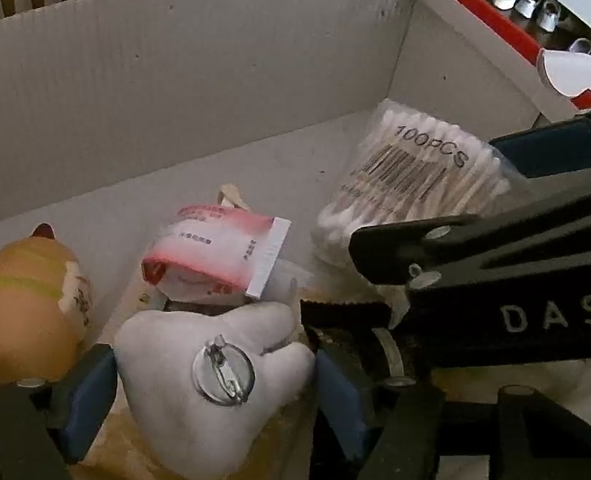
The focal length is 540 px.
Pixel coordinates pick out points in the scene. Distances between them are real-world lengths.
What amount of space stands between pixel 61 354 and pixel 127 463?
4.4 cm

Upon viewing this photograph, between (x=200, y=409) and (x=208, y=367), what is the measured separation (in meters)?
0.01

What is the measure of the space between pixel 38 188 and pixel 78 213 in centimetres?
2.4

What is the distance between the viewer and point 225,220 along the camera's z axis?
0.583 feet

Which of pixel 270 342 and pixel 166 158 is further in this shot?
pixel 166 158

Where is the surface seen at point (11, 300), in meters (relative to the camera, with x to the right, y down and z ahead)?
(-0.096, 0.022, 0.166)

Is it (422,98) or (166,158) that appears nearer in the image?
(166,158)

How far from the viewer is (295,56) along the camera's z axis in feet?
0.86

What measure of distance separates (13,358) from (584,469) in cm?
16.1

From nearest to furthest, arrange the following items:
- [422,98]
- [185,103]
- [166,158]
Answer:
[185,103] < [166,158] < [422,98]

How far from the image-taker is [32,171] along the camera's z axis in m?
0.23

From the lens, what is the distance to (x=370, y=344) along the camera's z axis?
194 mm

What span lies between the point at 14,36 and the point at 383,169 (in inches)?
5.74

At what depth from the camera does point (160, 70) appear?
22.5 cm

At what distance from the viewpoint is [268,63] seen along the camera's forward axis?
0.844ft

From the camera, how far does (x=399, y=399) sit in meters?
0.10

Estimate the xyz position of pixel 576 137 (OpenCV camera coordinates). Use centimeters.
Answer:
(10.3, -3.6, 17.6)

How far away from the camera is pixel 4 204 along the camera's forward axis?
23.1 centimetres

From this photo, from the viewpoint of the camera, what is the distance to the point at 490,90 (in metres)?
0.25

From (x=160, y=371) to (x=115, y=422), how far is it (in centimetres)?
4.8

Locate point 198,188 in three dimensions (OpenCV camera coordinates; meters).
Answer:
(-0.049, -0.026, 0.272)

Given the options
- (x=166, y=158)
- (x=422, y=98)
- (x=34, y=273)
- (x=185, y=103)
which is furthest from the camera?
(x=422, y=98)

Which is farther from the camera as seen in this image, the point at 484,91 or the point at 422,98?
the point at 422,98
